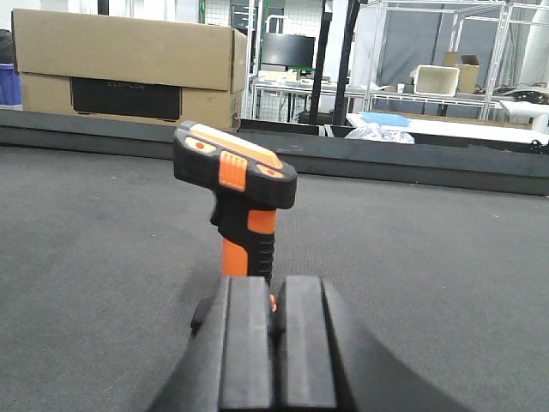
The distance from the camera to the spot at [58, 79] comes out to 935 millimeters.
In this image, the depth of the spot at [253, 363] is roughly 82 millimeters.
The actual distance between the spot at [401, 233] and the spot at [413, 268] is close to 118 millimeters.
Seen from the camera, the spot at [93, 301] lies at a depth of 417 millimeters.
